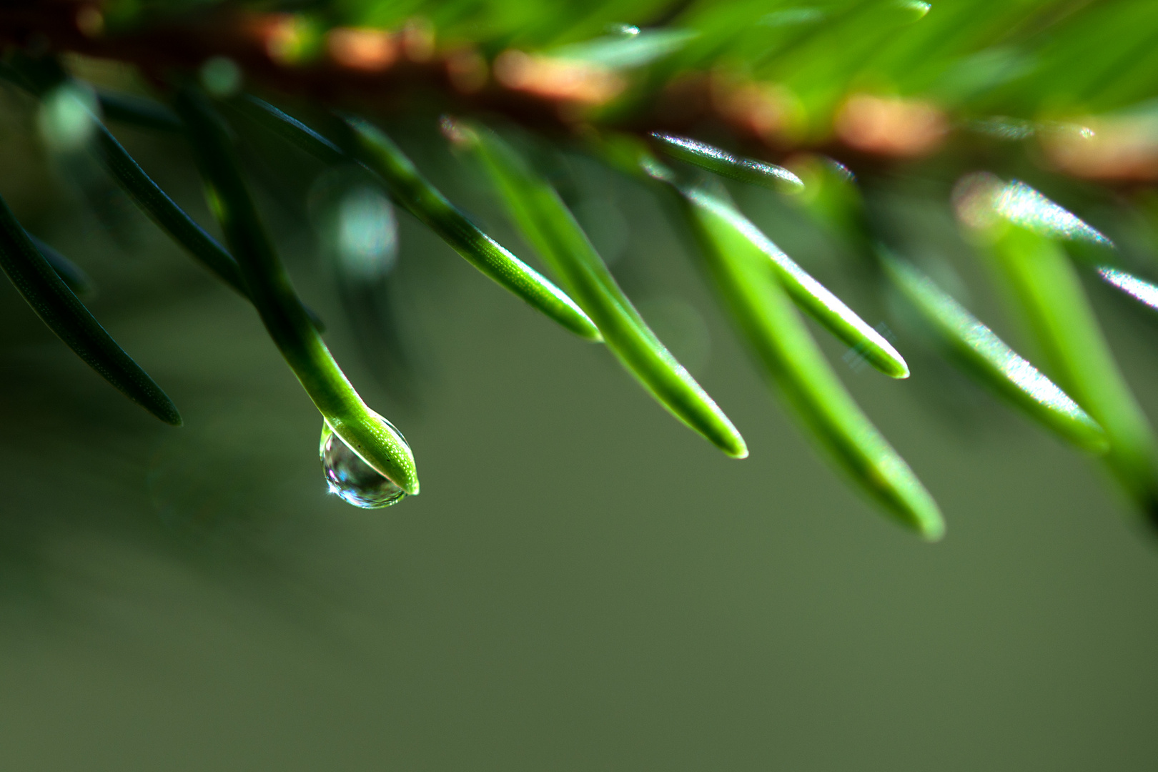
* **the green pine needle at pixel (289, 304) depth from viewpoint:** 3 centimeters.
* **point-to-point distance the surface at (135, 28)–the surface at (702, 76):** 2 centimeters.
* **the surface at (487, 12) depth:** 4 centimeters.
* **the surface at (991, 1) distance from viewpoint:** 4 centimeters.
* **direct distance the surface at (991, 1)–the green pine needle at pixel (289, 304):** 3 centimeters.
* **the surface at (135, 28) distance from lens:** 4 centimeters.
